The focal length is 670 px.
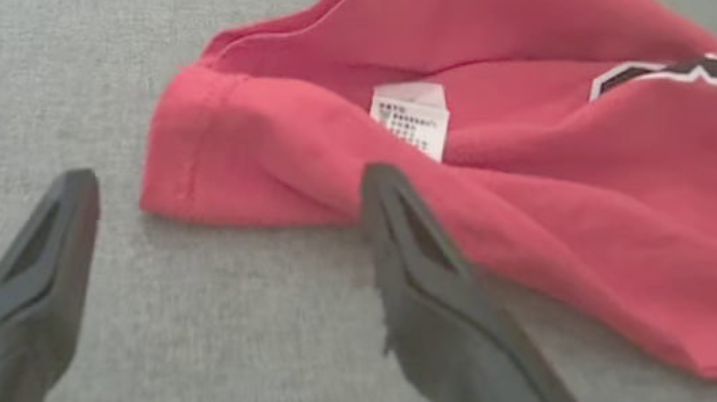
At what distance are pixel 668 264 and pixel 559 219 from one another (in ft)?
0.119

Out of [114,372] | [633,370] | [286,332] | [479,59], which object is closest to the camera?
[114,372]

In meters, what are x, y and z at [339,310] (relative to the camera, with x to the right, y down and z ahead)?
(-0.006, 0.031, 0.199)

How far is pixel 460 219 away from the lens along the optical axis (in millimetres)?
196

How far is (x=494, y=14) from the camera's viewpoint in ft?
0.828

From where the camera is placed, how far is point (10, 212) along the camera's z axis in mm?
185

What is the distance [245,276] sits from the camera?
196mm

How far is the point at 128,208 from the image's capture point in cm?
19.8

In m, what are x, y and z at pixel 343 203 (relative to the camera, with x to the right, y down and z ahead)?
(-0.005, 0.000, 0.194)

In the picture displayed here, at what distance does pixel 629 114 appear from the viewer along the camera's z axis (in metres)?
0.242

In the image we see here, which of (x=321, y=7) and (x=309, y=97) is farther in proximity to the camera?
(x=321, y=7)

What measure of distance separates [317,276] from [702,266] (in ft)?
0.387

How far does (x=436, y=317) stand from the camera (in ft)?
0.269

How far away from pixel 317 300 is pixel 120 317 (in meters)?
0.057

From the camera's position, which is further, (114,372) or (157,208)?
(157,208)

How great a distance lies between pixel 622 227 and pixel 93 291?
0.161 metres

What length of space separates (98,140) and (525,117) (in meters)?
0.149

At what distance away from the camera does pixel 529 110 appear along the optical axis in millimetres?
253

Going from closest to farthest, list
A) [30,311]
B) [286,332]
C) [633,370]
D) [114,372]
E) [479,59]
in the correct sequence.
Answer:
[30,311]
[114,372]
[286,332]
[633,370]
[479,59]

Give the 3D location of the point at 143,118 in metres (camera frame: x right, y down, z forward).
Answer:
(-0.075, -0.028, 0.223)

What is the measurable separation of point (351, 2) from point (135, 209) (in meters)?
0.098

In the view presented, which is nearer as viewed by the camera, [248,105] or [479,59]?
[248,105]

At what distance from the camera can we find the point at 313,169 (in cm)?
19.0
